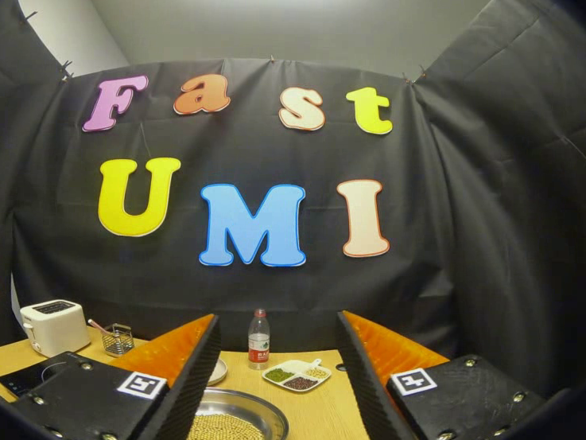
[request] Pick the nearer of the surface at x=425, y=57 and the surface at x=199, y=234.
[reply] The nearer one is the surface at x=199, y=234.
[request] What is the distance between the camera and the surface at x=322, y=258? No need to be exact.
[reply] 33 inches from the camera.
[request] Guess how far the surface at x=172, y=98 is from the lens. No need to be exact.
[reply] 34 inches or so.
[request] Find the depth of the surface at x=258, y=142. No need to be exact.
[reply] The camera is 34 inches from the surface at x=258, y=142.
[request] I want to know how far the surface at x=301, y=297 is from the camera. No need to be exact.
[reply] The depth is 31 inches.
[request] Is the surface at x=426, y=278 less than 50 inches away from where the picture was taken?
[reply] yes
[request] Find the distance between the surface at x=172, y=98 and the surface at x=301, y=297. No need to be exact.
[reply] 40 inches
